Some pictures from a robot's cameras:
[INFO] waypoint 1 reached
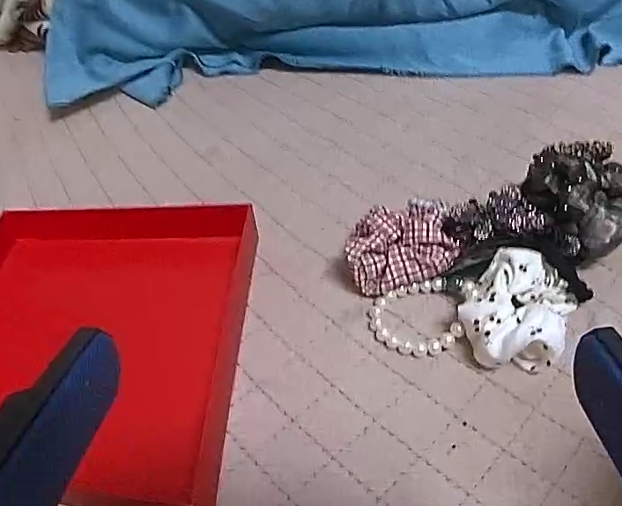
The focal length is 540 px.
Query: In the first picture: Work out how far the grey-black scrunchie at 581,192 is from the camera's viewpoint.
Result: Approximately 34.6 cm
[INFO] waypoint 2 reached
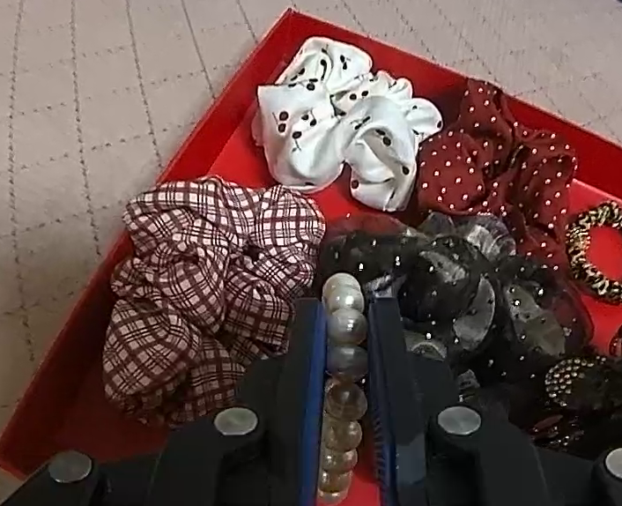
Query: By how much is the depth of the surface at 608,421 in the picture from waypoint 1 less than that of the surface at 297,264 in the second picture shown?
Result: 9.2 cm
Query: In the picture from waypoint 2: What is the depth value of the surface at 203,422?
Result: Approximately 8.5 cm
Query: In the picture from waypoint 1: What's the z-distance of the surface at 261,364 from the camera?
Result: Approximately 34.3 cm
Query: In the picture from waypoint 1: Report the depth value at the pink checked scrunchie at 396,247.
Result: Approximately 36.1 cm
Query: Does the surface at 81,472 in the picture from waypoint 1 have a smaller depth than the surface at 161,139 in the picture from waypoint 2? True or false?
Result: False
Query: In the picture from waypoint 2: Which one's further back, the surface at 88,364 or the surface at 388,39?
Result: The surface at 388,39
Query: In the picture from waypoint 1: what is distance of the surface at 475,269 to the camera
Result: Approximately 37.9 cm
